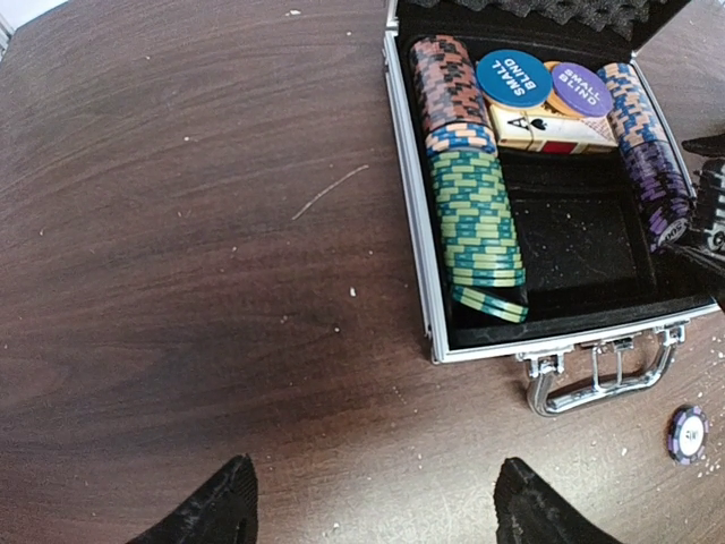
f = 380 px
- Give the horizontal offset in the image from the fingertips to the case located at <600, 291>.
a: right: 13.7 cm b: left: 13.7 cm
- a
- Give the horizontal offset in the image from the fingertips to the blue button located at <512, 76>.
a: left: 8.4 cm b: right: 8.4 cm
- b
- Give the horizontal offset in the image from the fingertips to the metal handle located at <545, 368>.
a: right: 8.3 cm b: left: 8.3 cm
- a
